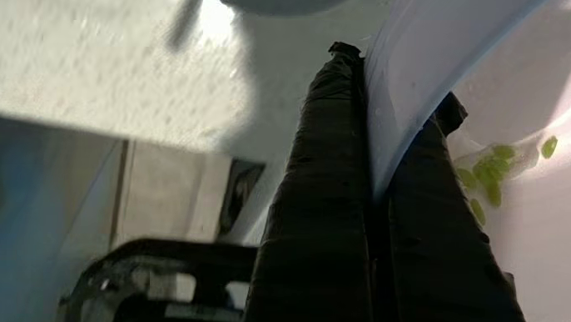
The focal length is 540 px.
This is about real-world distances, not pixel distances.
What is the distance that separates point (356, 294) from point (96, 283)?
26.0 centimetres

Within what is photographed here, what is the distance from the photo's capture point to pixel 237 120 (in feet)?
1.002

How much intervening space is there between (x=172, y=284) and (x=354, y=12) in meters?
0.177

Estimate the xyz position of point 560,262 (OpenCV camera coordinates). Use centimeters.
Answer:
(8.5, 3.1, 16.6)

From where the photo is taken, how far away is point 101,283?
0.302 metres

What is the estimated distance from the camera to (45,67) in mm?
281

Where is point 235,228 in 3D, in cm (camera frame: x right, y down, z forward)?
(-3.1, 4.1, 34.8)

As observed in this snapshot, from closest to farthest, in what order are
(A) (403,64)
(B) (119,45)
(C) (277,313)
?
(C) (277,313) → (A) (403,64) → (B) (119,45)

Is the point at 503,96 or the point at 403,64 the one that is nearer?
the point at 403,64

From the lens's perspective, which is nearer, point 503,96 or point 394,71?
point 394,71

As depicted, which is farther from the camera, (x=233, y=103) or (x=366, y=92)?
(x=233, y=103)

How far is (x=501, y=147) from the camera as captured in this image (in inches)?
6.59

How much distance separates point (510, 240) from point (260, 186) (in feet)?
0.607

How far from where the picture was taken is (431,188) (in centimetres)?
9.3

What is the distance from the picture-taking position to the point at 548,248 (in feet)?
0.550

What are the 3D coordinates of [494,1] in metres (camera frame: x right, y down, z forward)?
(0.034, -0.026, 0.084)

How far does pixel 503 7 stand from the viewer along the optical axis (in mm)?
82

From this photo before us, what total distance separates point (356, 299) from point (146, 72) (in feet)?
0.781

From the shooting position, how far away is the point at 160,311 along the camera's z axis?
29.8 centimetres

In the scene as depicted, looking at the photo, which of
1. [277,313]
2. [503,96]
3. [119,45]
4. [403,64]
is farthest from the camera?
[119,45]

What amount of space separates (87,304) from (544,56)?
25.9 cm

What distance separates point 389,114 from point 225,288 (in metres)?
0.226

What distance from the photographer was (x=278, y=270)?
81 mm
